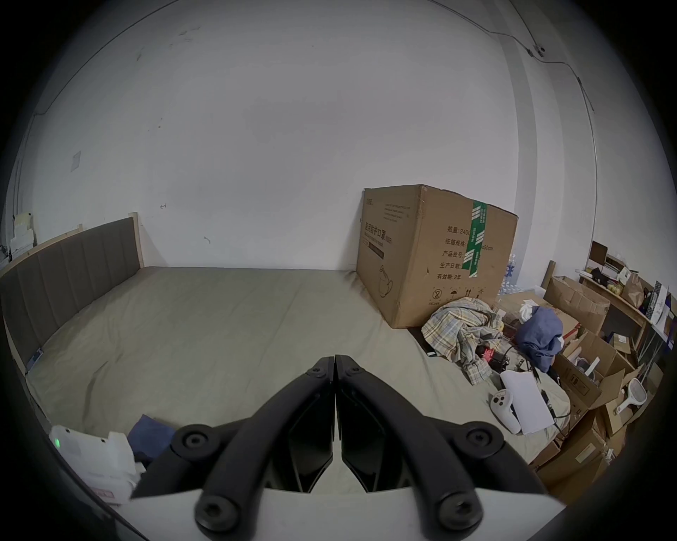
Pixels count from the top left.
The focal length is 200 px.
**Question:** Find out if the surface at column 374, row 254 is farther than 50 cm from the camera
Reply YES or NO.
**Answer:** YES

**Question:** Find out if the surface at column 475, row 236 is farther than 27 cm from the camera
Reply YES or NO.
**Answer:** YES

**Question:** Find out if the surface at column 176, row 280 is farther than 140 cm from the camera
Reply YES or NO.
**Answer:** NO

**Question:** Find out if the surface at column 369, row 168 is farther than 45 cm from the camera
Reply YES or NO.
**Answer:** YES

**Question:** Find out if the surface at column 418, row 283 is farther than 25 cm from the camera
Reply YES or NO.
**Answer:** YES

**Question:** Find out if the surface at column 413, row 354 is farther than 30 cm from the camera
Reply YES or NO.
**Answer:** YES

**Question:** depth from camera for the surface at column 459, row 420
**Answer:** 31.9 cm

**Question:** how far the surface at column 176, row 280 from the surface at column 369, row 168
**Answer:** 120.7 cm

